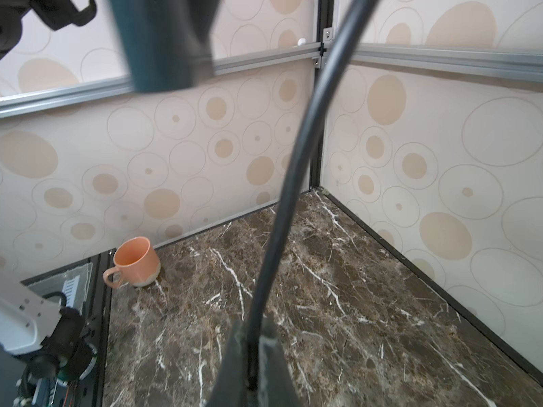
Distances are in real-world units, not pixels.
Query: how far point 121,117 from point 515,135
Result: around 76.1 cm
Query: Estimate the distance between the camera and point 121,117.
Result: around 52.2 cm
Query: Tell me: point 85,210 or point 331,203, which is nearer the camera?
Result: point 85,210
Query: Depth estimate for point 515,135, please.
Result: around 38.8 cm
